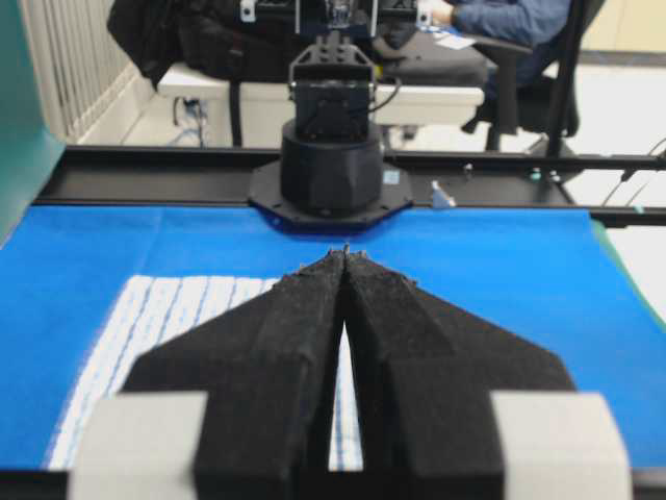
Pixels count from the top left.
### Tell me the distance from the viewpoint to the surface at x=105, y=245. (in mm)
779 millimeters

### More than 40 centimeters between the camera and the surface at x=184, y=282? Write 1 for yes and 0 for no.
1

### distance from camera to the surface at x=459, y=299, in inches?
27.6 inches

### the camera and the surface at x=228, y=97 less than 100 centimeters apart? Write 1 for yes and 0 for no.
0

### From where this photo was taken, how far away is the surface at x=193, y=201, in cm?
86.9 centimeters

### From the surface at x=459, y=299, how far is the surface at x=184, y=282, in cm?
29.4 centimeters

